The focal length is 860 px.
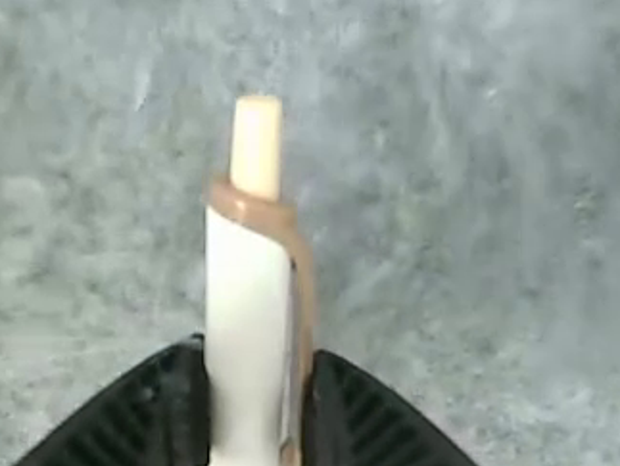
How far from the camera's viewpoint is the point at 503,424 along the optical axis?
0.497 feet

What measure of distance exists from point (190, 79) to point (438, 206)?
1.73 inches

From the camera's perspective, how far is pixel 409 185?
0.452 feet

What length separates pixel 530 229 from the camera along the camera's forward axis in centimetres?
14.1

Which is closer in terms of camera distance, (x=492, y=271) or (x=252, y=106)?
(x=252, y=106)

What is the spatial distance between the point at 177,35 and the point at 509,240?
0.06 m

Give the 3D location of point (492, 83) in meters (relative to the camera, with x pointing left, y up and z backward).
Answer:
(-0.028, 0.023, -0.134)

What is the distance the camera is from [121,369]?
14.6 cm

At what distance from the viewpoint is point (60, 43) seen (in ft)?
0.43

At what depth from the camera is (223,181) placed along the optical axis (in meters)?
0.12

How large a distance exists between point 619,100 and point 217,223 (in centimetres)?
6.6

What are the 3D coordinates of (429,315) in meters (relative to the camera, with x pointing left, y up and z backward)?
(-0.020, -0.014, -0.145)

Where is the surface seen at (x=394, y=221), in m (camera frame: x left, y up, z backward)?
(-0.014, 0.002, -0.140)

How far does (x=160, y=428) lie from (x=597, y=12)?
0.09 meters

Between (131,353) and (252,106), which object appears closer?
(252,106)

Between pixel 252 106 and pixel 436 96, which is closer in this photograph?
pixel 252 106

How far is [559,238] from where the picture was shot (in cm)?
14.1

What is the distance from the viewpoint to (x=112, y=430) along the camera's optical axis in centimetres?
10.6

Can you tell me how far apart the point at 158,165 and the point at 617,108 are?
2.85 inches

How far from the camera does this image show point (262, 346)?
0.392 feet
